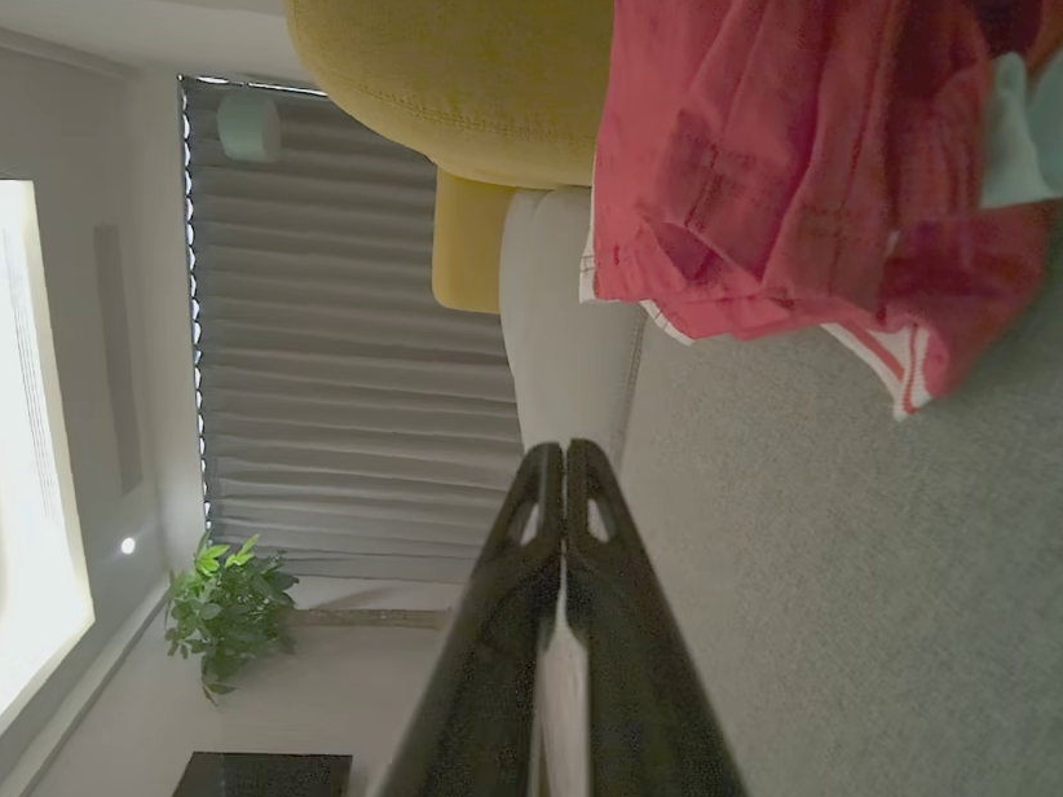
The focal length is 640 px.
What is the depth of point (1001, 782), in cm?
14.0
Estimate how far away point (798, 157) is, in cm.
12.4
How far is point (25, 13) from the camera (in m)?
1.90
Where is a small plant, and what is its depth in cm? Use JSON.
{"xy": [228, 604], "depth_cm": 346.8}
